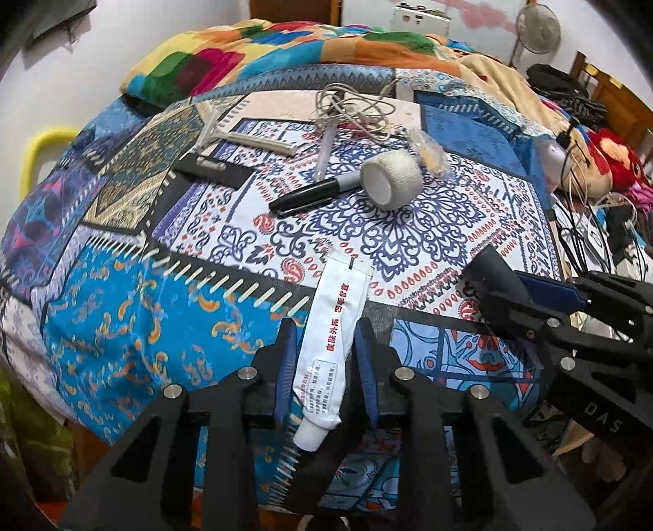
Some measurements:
(1) Quick check: the flattened white tube wider than 3.3 centimetres? Return a boolean.
Solution: false
(2) Seen from the camera, which is farther off, the big navy medallion or the flattened white tube? Answer in a sentence.
Solution: The big navy medallion, it's more distant.
(3) Can you measure the big navy medallion at (392, 229) to the flattened white tube at (330, 339), in centimetres? Answer in a sentence.
Solution: It's about 8.3 centimetres.
